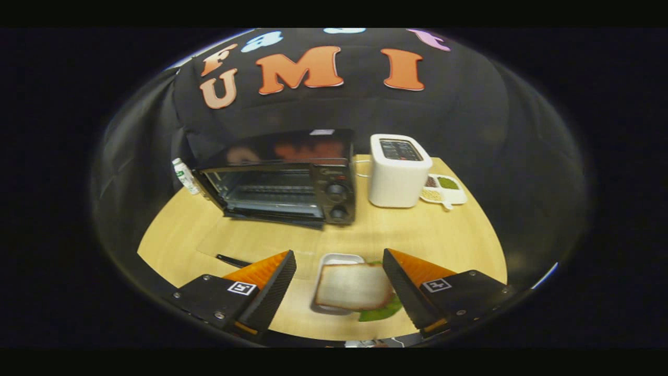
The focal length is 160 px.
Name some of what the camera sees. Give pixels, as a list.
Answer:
- sandwich (354, 286)
- white toaster (397, 177)
- wooden worktop (417, 235)
- small white tray (339, 258)

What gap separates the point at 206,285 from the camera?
0.07 meters

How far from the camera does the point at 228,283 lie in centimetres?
7.6

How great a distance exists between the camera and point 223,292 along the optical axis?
6.6 centimetres
